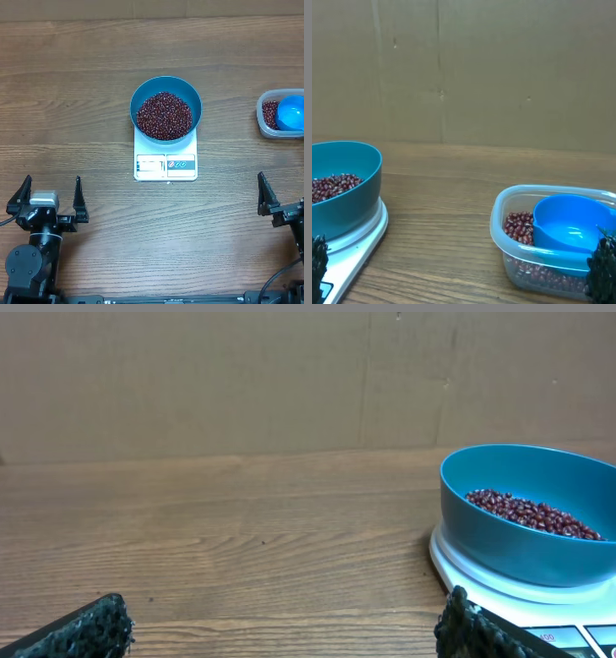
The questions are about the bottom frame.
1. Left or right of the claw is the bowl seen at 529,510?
I'd say right.
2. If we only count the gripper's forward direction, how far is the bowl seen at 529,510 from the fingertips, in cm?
21.7 centimeters or so.
